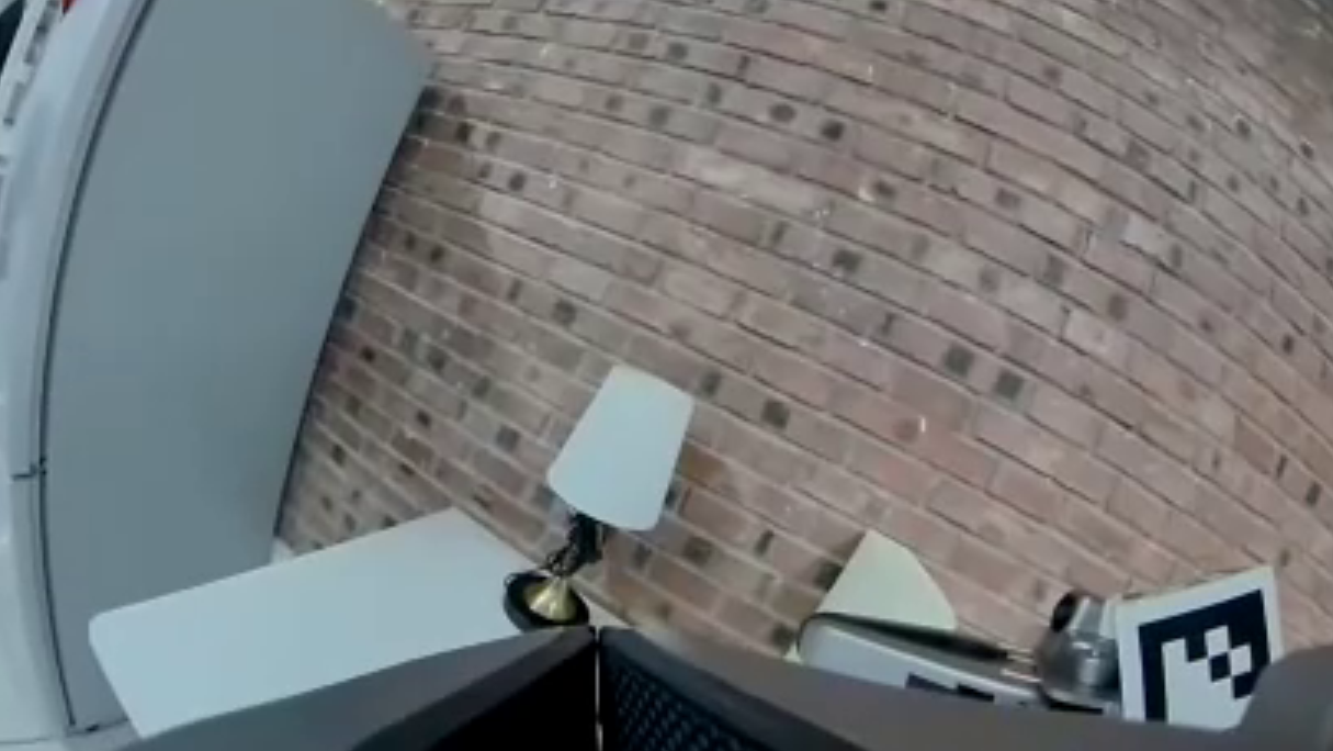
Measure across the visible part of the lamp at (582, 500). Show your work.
True size ≈ 12.5 cm
Endpoints: (550, 484), (639, 529)
Apparent size = √((639 − 550)² + (529 − 484)²) = 100 px
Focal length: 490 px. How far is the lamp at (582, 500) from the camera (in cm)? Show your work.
Depth = focal length × true size / apparent size = 490 × 12.5 / 100 = 61.2 cm
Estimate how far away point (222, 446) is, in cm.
77.9
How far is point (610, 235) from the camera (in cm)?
78.1
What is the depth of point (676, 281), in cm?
74.4
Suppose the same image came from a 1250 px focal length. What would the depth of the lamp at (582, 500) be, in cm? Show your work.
Depth = focal length × true size / apparent size = 1250 × 12.5 / 100 = 156.2 cm
